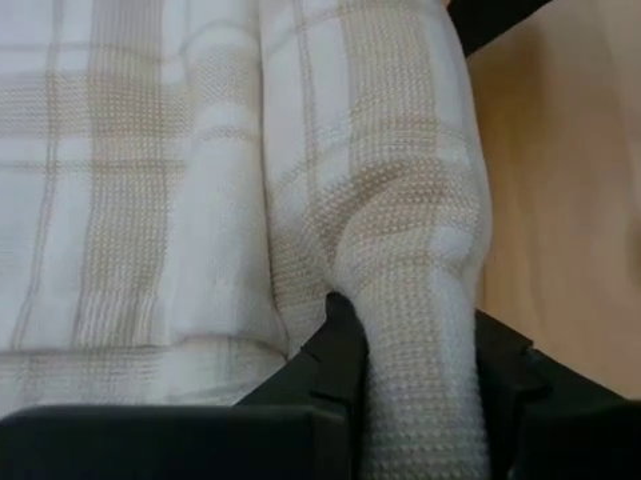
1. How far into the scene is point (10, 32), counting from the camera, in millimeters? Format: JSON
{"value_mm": 165}
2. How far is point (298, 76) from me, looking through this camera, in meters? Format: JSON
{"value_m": 0.130}
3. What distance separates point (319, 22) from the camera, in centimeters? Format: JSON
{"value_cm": 13.0}
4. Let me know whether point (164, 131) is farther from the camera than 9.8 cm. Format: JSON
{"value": true}
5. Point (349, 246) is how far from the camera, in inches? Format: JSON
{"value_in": 4.0}
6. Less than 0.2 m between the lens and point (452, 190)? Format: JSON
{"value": true}
